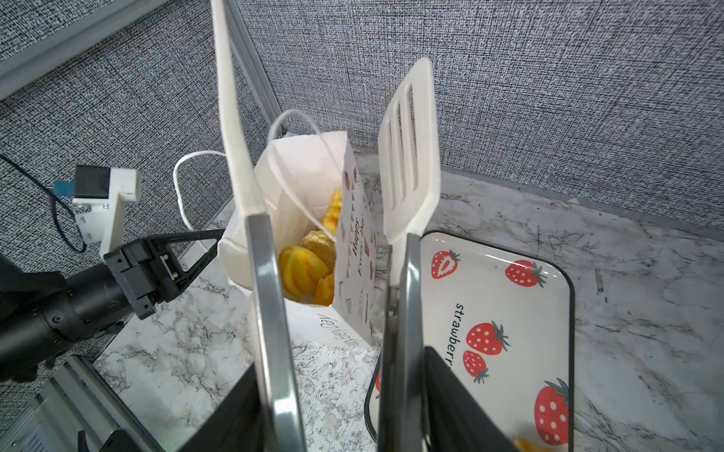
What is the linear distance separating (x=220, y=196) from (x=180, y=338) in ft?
1.262

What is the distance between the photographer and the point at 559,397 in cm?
36.3

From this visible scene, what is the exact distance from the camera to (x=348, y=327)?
0.315 m

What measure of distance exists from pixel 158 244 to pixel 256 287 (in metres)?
0.249

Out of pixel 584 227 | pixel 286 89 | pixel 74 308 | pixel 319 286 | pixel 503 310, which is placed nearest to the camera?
pixel 74 308

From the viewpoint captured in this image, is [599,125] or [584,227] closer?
[599,125]

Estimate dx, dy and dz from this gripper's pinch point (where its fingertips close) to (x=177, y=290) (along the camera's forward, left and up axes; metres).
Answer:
(0.170, 0.180, -0.021)

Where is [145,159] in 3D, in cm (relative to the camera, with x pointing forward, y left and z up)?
(56.7, 45.9, 12.0)

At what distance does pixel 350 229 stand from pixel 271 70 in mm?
609

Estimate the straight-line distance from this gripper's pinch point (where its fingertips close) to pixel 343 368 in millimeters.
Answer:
393

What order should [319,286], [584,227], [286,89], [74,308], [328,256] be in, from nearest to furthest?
1. [74,308]
2. [319,286]
3. [328,256]
4. [584,227]
5. [286,89]

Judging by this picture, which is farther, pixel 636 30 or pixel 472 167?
pixel 472 167

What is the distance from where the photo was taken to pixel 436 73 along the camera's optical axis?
51.0 cm

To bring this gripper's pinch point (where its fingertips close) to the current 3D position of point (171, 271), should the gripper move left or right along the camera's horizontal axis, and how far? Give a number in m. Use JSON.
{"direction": "left", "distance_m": 0.185}

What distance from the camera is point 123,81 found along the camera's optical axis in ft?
1.628

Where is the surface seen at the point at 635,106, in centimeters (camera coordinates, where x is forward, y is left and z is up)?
(40.4, -45.5, 16.6)

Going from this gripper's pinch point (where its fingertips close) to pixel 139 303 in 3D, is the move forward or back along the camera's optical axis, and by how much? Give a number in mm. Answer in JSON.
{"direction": "forward", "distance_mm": 133}

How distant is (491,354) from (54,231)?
806 mm

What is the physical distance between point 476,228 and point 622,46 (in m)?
0.328

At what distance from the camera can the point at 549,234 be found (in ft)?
1.635

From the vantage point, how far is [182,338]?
1.690 ft

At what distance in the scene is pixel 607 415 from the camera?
0.350 m

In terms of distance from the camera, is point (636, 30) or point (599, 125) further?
point (599, 125)

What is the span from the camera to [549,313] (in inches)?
16.65

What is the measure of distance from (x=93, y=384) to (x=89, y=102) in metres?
0.507

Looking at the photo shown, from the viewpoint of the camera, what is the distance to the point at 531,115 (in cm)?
48.6

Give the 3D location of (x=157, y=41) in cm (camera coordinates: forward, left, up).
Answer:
(52.6, 40.2, 34.3)
